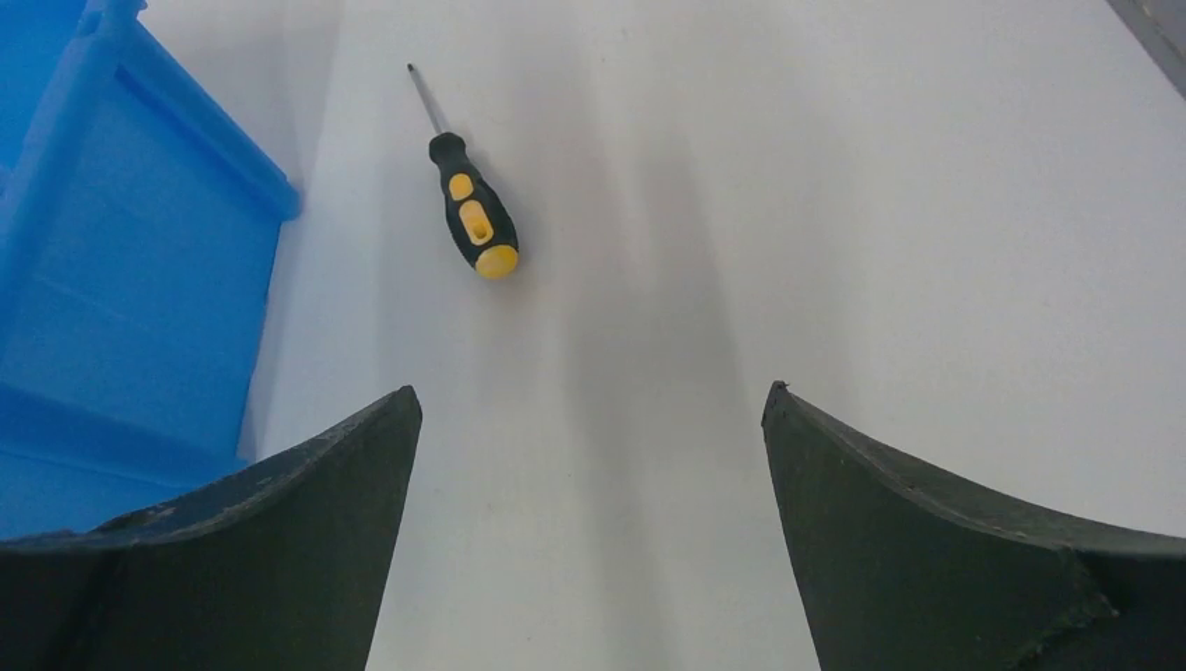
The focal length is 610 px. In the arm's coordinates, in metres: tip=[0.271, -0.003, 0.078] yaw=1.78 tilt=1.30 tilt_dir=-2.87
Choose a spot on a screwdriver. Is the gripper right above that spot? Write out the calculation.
Screwdriver: at (483, 234)
Where the gripper would land: (632, 459)
Gap right in the picture ≈ -0.055 m
Gap up in the picture ≈ 0.087 m
Picture right, in the arm's axes = (cos(yaw), sin(yaw)) = (cos(1.78), sin(1.78)) = (-0.208, 0.978)
Picture up, in the arm's axes = (-sin(yaw), cos(yaw)) = (-0.978, -0.208)
Move = gap right × picture right + gap up × picture up = -0.055 × (-0.208, 0.978) + 0.087 × (-0.978, -0.208) = (-0.074, -0.072) m
Target = tip + move = (0.271, -0.003) + (-0.074, -0.072) = (0.197, -0.075) m
Distance to move = √((-0.074)² + (-0.072)²) = 0.103 m
Lined up (within 0.02 m)? 0.103 ≥ 0.02, so no
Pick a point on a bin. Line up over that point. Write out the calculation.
Bin: at (146, 196)
Where the gripper would land: (632, 459)
Gap right in the picture ≈ -0.165 m
Gap up in the picture ≈ 0.087 m
Picture right, in the arm's axes = (cos(yaw), sin(yaw)) = (cos(1.78), sin(1.78)) = (-0.208, 0.978)
Picture up, in the arm's axes = (-sin(yaw), cos(yaw)) = (-0.978, -0.208)
Move = gap right × picture right + gap up × picture up = -0.165 × (-0.208, 0.978) + 0.087 × (-0.978, -0.208) = (-0.051, -0.179) m
Target = tip + move = (0.271, -0.003) + (-0.051, -0.179) = (0.220, -0.182) m
Distance to move = √((-0.051)² + (-0.179)²) = 0.186 m
Lined up before moving (within 0.02 m)? 0.186 ≥ 0.02, so no
